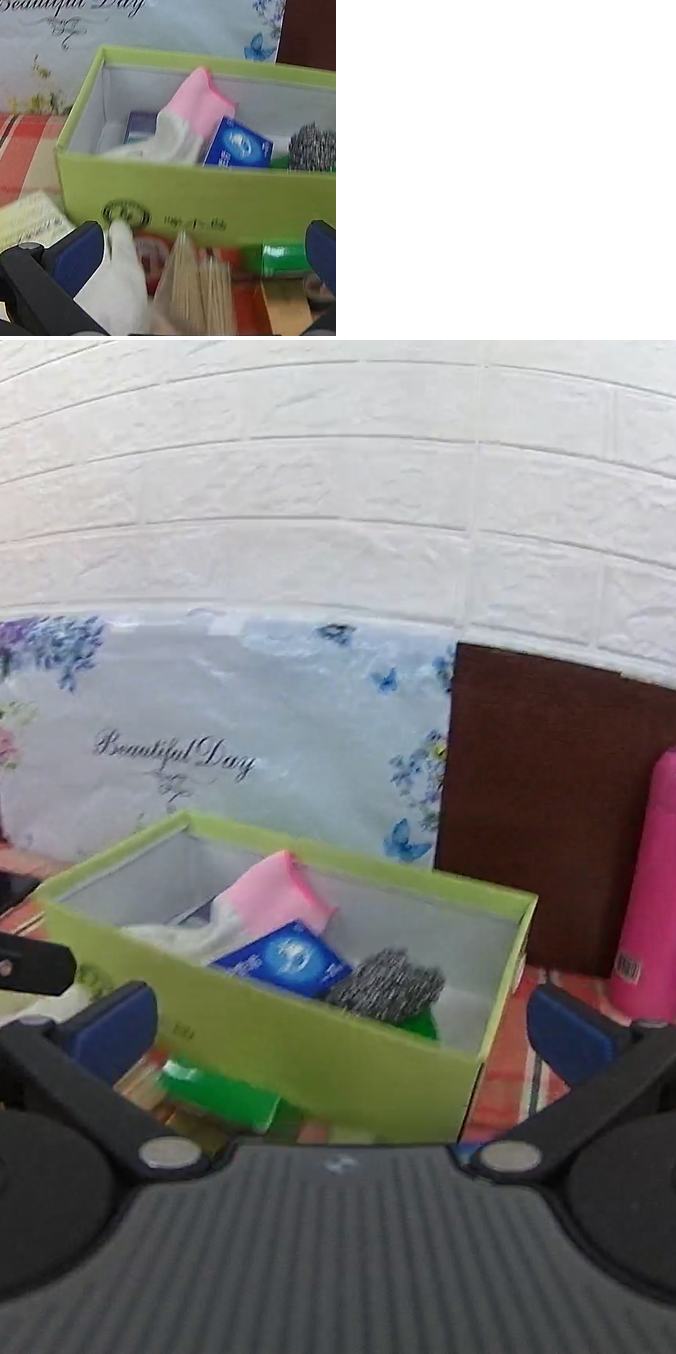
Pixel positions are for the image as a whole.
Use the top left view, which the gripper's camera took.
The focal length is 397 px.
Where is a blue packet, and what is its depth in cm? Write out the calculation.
Position in the image: (236, 145)
Edge pixels: (213, 139), (268, 165)
Apparent size = √((268 − 213)² + (165 − 139)²) = 61 px
Real size ≈ 5.6 cm
Distance from the camera = focal length × real size ÷ apparent size = 397 × 5.6 ÷ 61 = 36.4 cm
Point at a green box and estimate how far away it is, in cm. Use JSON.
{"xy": [236, 201], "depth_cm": 26.9}
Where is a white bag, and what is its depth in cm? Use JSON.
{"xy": [116, 281], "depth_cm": 21.3}
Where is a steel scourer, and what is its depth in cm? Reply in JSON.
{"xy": [313, 148], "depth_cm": 33.6}
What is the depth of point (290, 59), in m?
0.458
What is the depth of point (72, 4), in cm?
38.2
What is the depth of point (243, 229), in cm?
28.8
